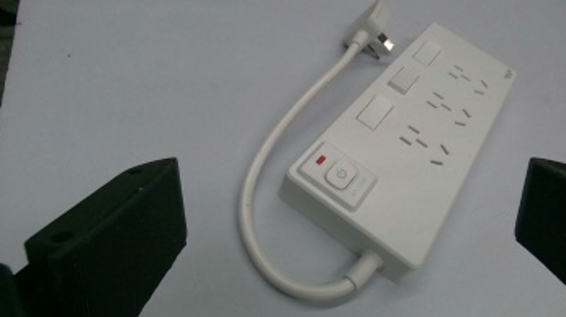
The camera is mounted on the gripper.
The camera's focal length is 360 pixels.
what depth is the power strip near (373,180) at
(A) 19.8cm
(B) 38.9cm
(A) 19.8cm
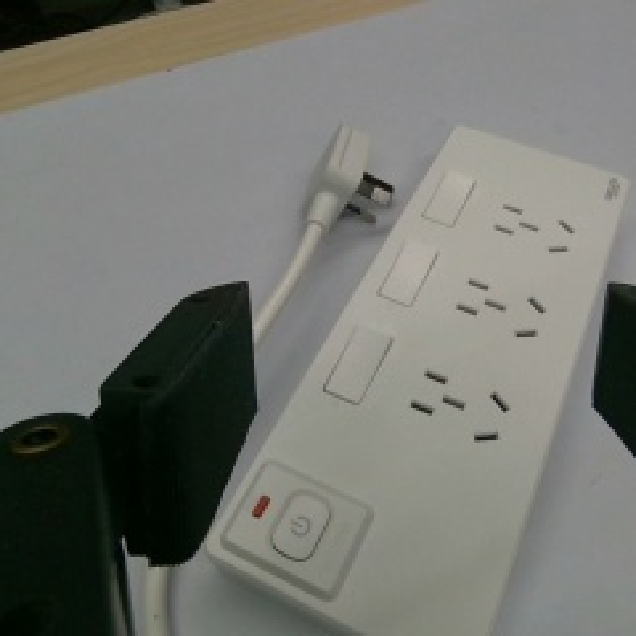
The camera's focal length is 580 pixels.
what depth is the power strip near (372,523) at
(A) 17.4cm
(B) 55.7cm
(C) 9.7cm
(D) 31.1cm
(A) 17.4cm
